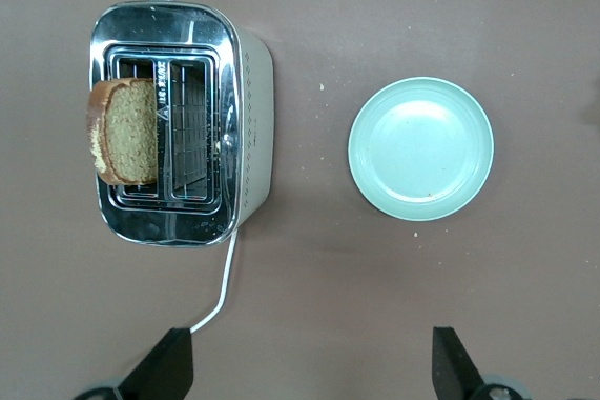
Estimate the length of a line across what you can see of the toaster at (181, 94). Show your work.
Physical size ≈ 24.2 cm
Opposite edges: (179, 3), (185, 246)
Apparent size = √((185 - 179)² + (246 - 3)²) = 243 px
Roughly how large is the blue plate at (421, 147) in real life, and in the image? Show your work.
Physical size ≈ 19.7 cm
Opposite edges: (349, 148), (493, 148)
Apparent size = 493 - 349 = 144 px
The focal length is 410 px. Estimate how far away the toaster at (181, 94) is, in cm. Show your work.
Depth = focal length · physical size / apparent size = 410 · 24.2 / 243 = 40.8 cm
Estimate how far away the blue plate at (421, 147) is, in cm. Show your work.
Depth = focal length · physical size / apparent size = 410 · 19.7 / 144 = 56.1 cm
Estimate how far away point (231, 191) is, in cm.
42.0
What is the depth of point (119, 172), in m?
0.385
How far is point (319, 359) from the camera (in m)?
0.646
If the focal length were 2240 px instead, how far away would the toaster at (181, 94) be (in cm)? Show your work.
Depth = focal length · physical size / apparent size = 2240 · 24.2 / 243 = 223.1 cm
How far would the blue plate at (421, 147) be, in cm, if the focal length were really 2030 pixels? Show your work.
Depth = focal length · physical size / apparent size = 2030 · 19.7 / 144 = 277.7 cm
